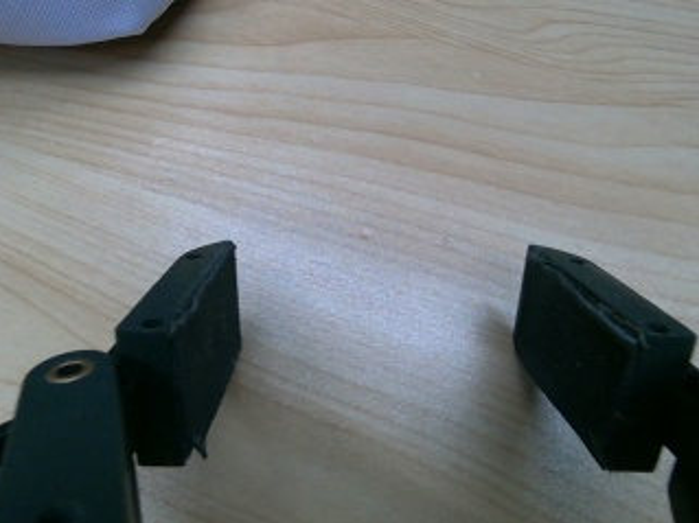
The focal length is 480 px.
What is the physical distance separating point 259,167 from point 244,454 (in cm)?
7.3

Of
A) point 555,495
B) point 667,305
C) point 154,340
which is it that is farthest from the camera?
point 667,305

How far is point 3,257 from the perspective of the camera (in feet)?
0.371

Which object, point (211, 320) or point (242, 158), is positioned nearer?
point (211, 320)

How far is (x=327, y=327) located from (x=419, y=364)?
22 millimetres

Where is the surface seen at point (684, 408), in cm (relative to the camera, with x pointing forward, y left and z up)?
(6.4, -4.5, -2.0)

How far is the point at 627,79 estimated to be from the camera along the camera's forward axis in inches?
5.82

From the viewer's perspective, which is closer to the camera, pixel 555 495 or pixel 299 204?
pixel 555 495

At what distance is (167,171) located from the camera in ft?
0.416

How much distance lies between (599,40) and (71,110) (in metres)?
0.167

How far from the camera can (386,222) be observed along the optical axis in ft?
0.396

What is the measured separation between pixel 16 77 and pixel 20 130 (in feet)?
0.076

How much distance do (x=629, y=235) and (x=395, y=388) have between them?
0.236 feet

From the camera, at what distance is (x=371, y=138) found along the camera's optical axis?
0.439 feet

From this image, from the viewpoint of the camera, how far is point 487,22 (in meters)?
0.160

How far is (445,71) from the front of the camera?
0.148 metres

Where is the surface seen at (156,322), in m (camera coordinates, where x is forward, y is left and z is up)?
(0.064, 0.026, -0.008)

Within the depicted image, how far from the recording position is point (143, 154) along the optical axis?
12.9cm

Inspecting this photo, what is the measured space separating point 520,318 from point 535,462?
2.8 cm

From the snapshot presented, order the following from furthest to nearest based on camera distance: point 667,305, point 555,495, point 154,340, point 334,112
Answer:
point 334,112, point 667,305, point 555,495, point 154,340

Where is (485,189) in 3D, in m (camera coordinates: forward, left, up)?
(0.126, -0.036, 0.019)

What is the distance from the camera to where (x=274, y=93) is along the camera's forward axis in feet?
0.465

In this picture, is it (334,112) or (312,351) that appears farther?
(334,112)
